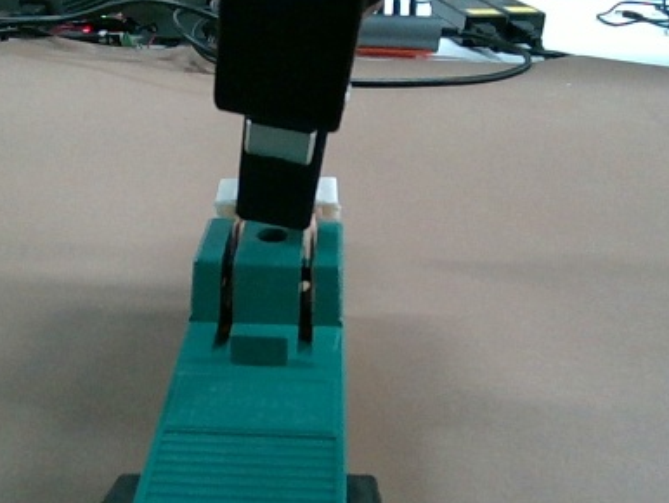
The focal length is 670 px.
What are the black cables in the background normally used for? They are normally used to carry electrical power or signals between devices.
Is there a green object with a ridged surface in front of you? Yes, there is.
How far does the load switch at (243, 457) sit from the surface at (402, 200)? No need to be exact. 21 cm
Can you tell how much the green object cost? No, I can't tell its price from the photo.
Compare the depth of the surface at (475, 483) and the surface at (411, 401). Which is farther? the surface at (411, 401)
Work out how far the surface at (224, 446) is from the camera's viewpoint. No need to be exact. 14 cm
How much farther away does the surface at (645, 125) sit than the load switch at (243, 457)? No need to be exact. 31 cm
